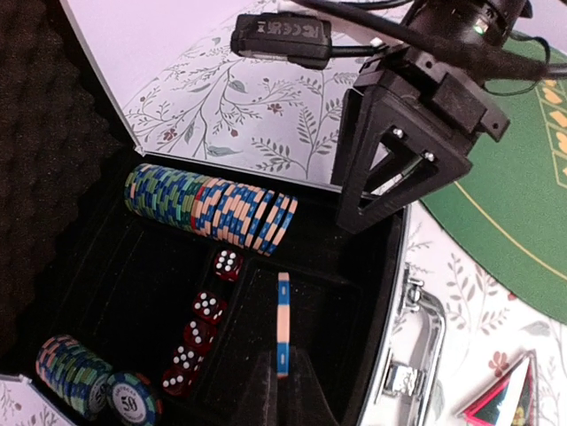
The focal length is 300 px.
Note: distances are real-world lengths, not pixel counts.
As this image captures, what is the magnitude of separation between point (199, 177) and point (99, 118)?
90mm

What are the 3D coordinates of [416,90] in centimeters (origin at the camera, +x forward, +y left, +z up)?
(12.4, -6.3, 5.5)

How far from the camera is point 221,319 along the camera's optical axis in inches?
6.50

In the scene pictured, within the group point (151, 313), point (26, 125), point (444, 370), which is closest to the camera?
point (26, 125)

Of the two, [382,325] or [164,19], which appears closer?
[382,325]

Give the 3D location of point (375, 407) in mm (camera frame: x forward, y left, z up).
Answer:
(143, -54, -114)

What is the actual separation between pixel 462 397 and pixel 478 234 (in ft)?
0.370

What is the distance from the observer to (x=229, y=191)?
0.594 ft

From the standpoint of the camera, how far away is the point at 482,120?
117 millimetres

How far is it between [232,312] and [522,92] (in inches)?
15.03

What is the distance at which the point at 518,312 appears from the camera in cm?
15.4

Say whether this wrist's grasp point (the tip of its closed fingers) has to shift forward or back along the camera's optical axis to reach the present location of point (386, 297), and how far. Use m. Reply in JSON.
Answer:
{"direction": "forward", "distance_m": 0.050}

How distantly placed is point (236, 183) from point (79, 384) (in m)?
0.159

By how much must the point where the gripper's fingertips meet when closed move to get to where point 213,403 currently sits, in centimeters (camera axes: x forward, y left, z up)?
(5.1, 3.9, -5.8)

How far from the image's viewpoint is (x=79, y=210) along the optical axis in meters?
0.184

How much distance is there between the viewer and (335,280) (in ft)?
0.567

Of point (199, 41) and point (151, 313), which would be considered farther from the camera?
point (199, 41)

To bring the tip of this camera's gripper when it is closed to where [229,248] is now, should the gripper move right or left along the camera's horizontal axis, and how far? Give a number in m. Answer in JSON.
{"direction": "left", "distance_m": 0.032}

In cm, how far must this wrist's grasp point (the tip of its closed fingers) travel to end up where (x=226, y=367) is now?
8.0

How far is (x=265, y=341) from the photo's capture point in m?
0.164

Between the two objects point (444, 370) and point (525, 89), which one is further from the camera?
point (525, 89)

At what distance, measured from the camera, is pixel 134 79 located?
32.0 centimetres

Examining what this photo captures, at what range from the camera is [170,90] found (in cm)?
32.4

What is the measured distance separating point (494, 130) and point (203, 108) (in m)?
0.262

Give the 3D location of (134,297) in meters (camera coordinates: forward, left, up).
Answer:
(0.183, 0.100, -0.060)

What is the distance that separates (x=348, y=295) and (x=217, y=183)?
0.343 ft

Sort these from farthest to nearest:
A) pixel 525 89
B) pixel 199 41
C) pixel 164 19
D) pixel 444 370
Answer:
pixel 199 41, pixel 164 19, pixel 525 89, pixel 444 370
